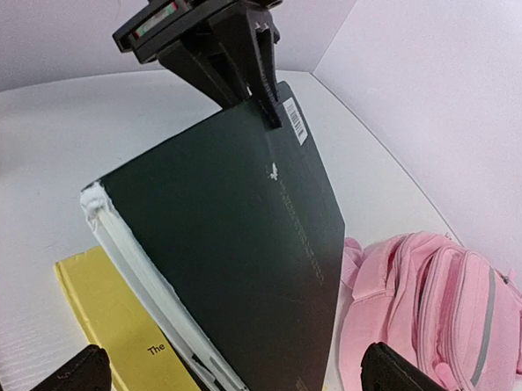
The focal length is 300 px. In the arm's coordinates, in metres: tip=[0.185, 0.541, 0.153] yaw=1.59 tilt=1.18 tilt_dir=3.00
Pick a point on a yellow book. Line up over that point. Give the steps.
Yellow book: pixel (152, 381)
Going straight down, the gripper lands at: (242, 364)
Gap right in the picture: about -0.018 m
Gap up in the picture: about 0.005 m (measured parallel to the ground, though from here the point appears below the landing spot)
Picture right, in the arm's axes = (cos(yaw), sin(yaw)) = (cos(1.59), sin(1.59)) = (-0.019, 1.000)
Picture up, in the arm's axes = (-sin(yaw), cos(yaw)) = (-1.000, -0.019)
Move = gap right * picture right + gap up * picture up = -0.018 * (-0.019, 1.000) + 0.005 * (-1.000, -0.019) = (-0.005, -0.018) m
Target = tip + move = (0.185, 0.541) + (-0.005, -0.018) = (0.180, 0.523) m
Length of the move = sqrt((-0.005)^2 + (-0.018)^2) = 0.019 m
Lined up before moving (within 0.02 m)? 0.019 < 0.02, so yes
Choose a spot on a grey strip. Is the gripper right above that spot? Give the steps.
Grey strip: pixel (483, 353)
Going straight down, the gripper lands at: (242, 364)
Gap right in the picture: about 0.263 m
Gap up in the picture: about 0.001 m
Picture right, in the arm's axes = (cos(yaw), sin(yaw)) = (cos(1.59), sin(1.59)) = (-0.019, 1.000)
Picture up, in the arm's axes = (-sin(yaw), cos(yaw)) = (-1.000, -0.019)
Move = gap right * picture right + gap up * picture up = 0.263 * (-0.019, 1.000) + 0.001 * (-1.000, -0.019) = (-0.006, 0.263) m
Target = tip + move = (0.185, 0.541) + (-0.006, 0.263) = (0.179, 0.804) m
Length of the move = sqrt((-0.006)^2 + 0.263^2) = 0.263 m
Lined up (within 0.02 m)? 0.263 >= 0.02, so no
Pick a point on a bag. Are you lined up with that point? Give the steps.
Bag: pixel (430, 299)
Going straight down, the gripper lands at: (242, 364)
Gap right in the picture: about 0.219 m
Gap up in the picture: about 0.068 m
Picture right, in the arm's axes = (cos(yaw), sin(yaw)) = (cos(1.59), sin(1.59)) = (-0.019, 1.000)
Picture up, in the arm's axes = (-sin(yaw), cos(yaw)) = (-1.000, -0.019)
Move = gap right * picture right + gap up * picture up = 0.219 * (-0.019, 1.000) + 0.068 * (-1.000, -0.019) = (-0.072, 0.218) m
Target = tip + move = (0.185, 0.541) + (-0.072, 0.218) = (0.113, 0.759) m
Length of the move = sqrt((-0.072)^2 + 0.218^2) = 0.230 m
Lined up (within 0.02 m)? 0.230 >= 0.02, so no
